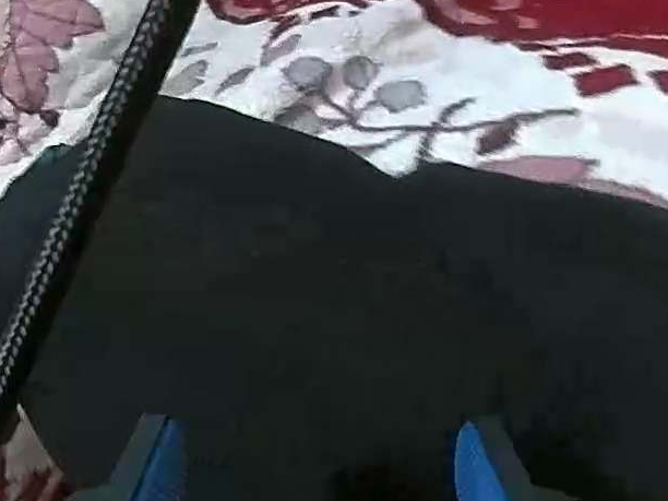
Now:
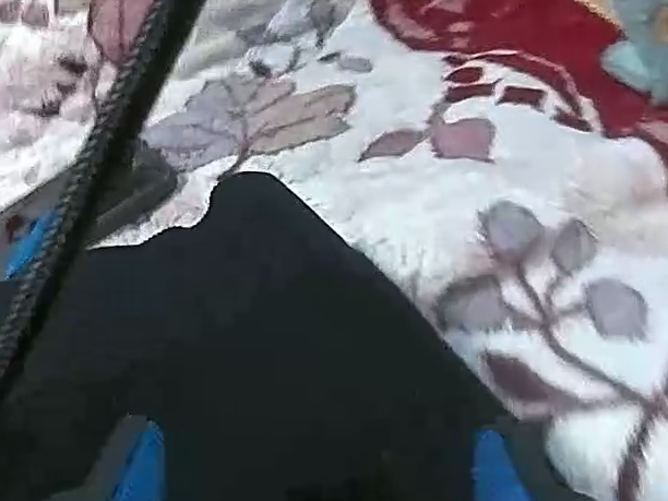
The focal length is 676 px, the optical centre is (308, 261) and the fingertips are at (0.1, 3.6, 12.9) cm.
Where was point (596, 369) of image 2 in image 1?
[388, 127]
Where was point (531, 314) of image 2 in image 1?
[339, 118]
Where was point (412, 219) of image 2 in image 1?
[241, 94]
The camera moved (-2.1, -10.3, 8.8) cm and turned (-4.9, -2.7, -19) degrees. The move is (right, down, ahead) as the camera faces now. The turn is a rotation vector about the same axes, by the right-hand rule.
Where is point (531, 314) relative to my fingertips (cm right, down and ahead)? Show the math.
Same point in image 1: (339, 118)
Lens distortion: small
With the camera's turn undone = (339, 118) rotated by (4.9, 2.7, 19) degrees = (427, 80)
Parallax in y = 80 - 314 = -234 px
Pixels from centre = 80 - 261 = -181 px
Depth = (focal length * move down - pixels from centre * move ahead) / parallax = (676 * (-10.3) - (-181) * 8.8) / (-234) = (-6962.8 - (-1592.8)) / (-234) = -5370 / (-234) = 22.9 cm
Right of the camera ≈ 7.9 cm
Down from the camera ≈ 1.9 cm
Offset = (right, down, depth) - fingertips = (7.9, 1.9, 22.9) - (0.1, 3.6, 12.9) = (7.8, -1.7, 10.0) cm
If I closed now, would that point be between the fingertips? no
